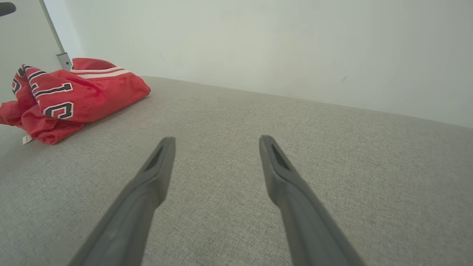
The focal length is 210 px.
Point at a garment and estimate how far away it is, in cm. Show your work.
Position in the image: (66, 99)
Edge pixels: (1, 123), (114, 65)
Apparent size = sqrt((114 - 1)^2 + (123 - 65)^2) = 127 px
True size: about 18.9 cm
Depth = focal length * true size / apparent size = 210 * 18.9 / 127 = 31.3 cm
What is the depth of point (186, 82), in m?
0.496
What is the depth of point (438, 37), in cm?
34.8
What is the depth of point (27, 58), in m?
0.872
